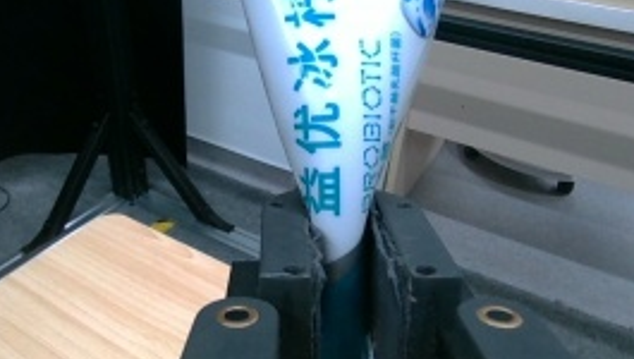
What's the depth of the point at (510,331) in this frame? 67 millimeters
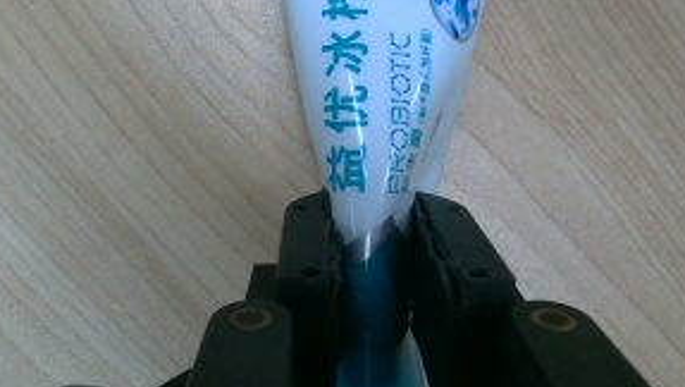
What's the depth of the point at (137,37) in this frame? 111 millimeters
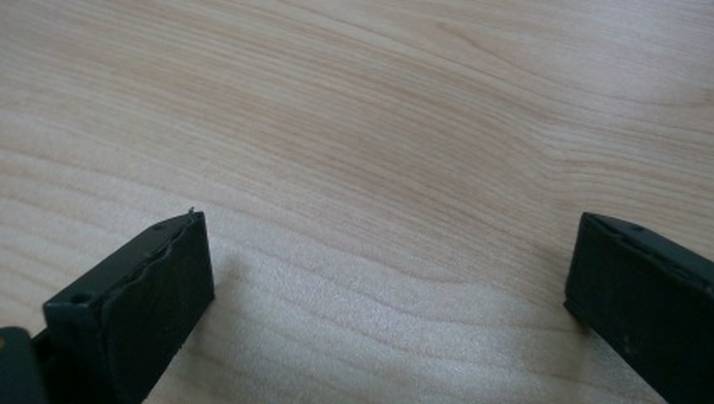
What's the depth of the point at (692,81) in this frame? 134 millimeters
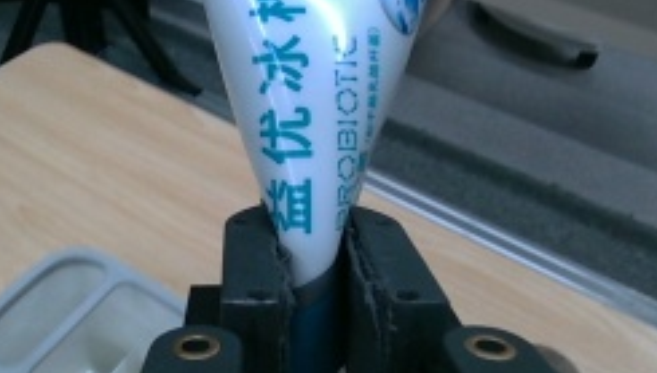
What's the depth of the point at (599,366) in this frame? 407 millimeters
